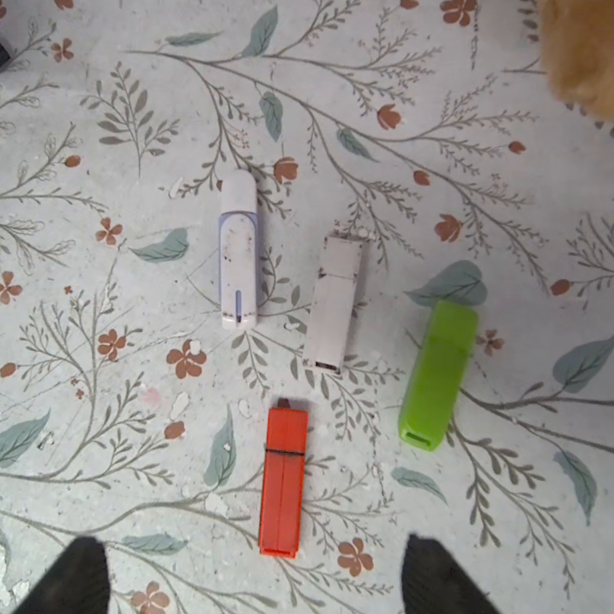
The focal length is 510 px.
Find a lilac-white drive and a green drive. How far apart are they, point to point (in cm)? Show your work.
Lilac-white drive: at (238, 249), depth ≈ 22.6 cm
Green drive: at (439, 371), depth ≈ 21.2 cm
Gap in the image plane ≈ 9.7 cm
Depth gap = 22.6 - 21.2 = 1.4 cm
Distance = √(gap in the image plane² + depth gap²) = √(9.7² + 1.4²) = 9.8 cm
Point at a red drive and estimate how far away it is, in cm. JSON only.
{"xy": [283, 482], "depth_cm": 21.2}
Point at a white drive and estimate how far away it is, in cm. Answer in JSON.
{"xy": [338, 302], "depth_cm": 22.1}
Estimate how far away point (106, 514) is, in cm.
22.4
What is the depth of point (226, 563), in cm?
21.6
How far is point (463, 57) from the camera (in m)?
0.240
